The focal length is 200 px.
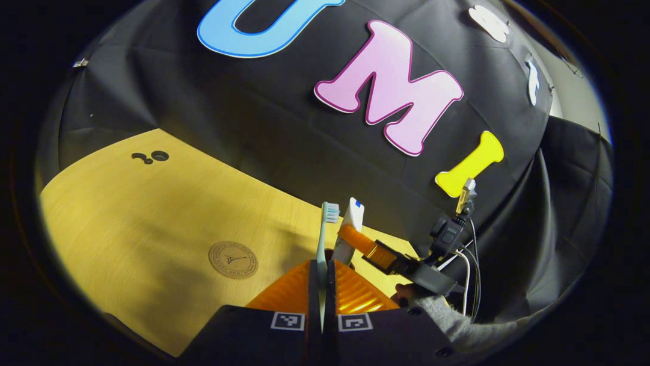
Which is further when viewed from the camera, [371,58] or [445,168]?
[445,168]

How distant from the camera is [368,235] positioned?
0.661m

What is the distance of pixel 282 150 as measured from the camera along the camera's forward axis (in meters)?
0.512

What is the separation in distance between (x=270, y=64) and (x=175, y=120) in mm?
357

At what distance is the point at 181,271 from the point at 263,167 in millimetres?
406

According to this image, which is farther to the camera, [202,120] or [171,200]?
[202,120]

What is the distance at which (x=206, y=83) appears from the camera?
1.208 ft

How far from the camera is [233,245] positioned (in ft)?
1.070

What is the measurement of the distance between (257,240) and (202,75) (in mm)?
486

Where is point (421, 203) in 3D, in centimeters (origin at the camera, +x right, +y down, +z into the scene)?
(35.1, 8.5, 64.0)

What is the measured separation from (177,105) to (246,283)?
1.827 ft

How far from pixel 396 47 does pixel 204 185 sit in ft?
2.041

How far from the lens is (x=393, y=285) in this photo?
18.00 inches

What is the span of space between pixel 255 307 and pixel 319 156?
47.8cm

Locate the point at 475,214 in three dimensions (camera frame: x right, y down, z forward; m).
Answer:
(0.687, 0.166, 0.671)

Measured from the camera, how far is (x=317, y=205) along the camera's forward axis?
2.134 ft

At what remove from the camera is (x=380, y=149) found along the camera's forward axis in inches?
20.08

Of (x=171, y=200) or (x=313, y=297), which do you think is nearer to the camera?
(x=313, y=297)

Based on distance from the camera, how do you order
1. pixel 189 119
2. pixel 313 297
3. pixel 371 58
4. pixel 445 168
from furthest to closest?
pixel 445 168 > pixel 189 119 > pixel 371 58 > pixel 313 297

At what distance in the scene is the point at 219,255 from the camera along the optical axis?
0.287 m

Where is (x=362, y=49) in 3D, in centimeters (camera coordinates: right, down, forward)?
(8.8, -35.0, 33.9)

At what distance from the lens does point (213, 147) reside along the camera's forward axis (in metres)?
0.508

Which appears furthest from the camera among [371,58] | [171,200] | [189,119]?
[189,119]
